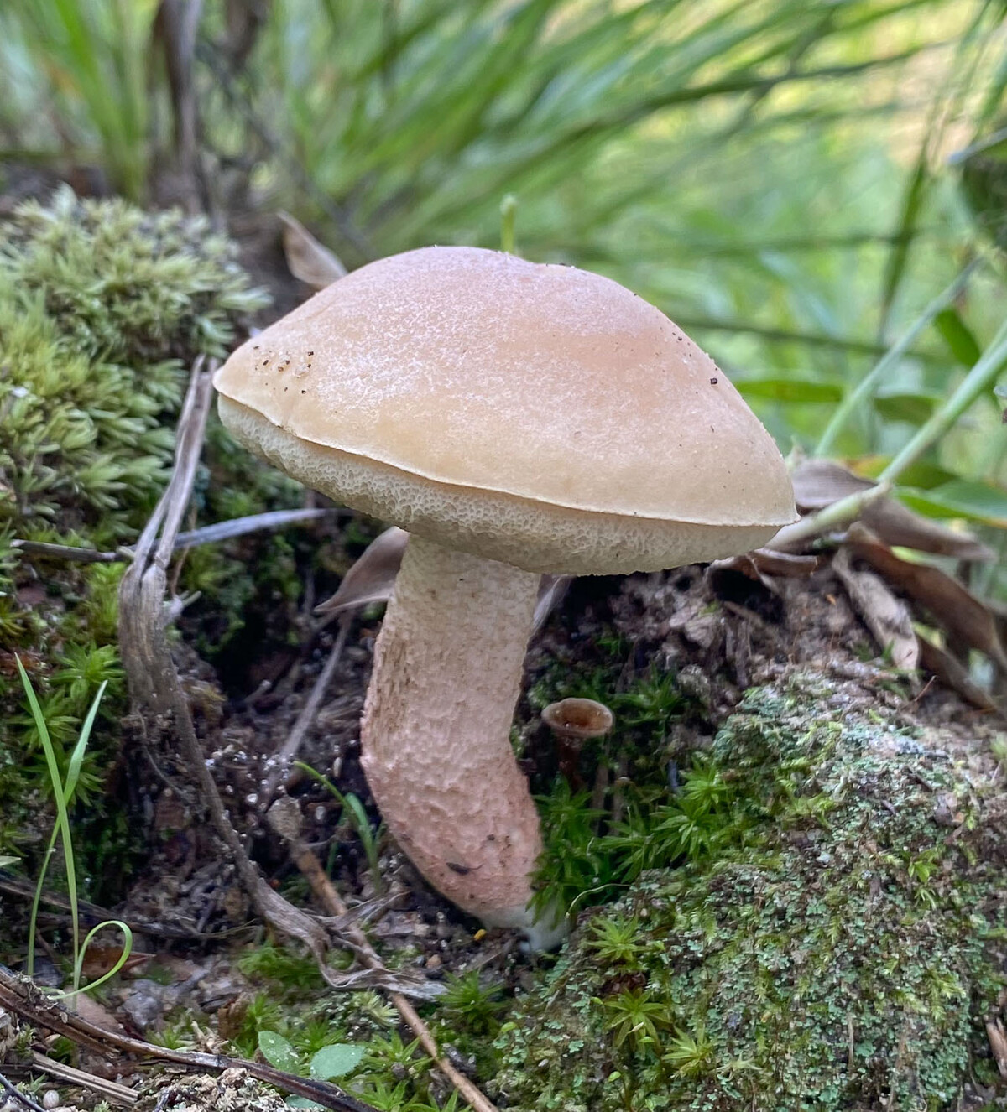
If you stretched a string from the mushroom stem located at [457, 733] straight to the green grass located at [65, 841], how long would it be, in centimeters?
4.8 centimeters

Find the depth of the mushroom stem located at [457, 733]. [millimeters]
142 millimeters

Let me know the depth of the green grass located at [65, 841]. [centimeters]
12.4 centimeters

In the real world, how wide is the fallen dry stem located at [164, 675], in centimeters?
0.6 centimeters

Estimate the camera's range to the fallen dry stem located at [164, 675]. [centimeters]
14.0 centimeters

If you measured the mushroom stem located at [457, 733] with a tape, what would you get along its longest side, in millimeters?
50 millimeters

